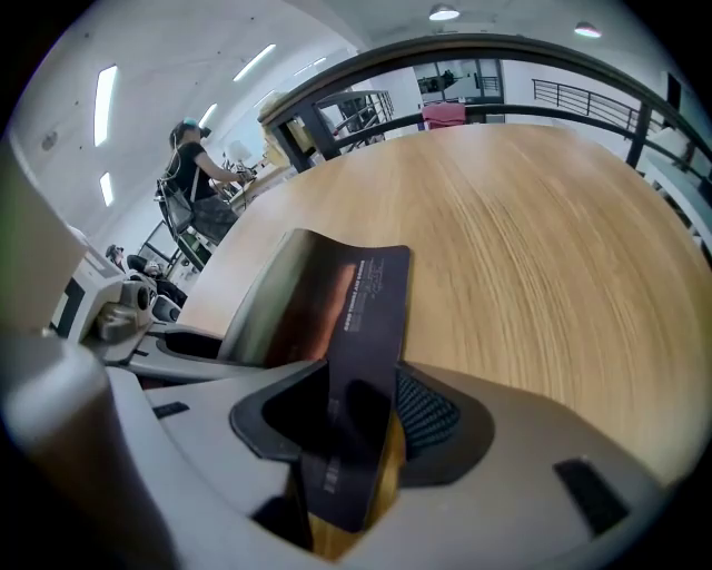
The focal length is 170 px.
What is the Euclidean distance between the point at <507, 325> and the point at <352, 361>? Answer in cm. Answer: About 11.5 centimeters
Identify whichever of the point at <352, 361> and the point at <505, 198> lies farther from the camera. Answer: The point at <505, 198>
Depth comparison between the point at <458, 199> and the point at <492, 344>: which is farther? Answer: The point at <458, 199>
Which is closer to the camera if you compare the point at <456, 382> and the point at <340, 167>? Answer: The point at <456, 382>
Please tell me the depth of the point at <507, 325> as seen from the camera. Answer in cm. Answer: About 9.1 centimeters
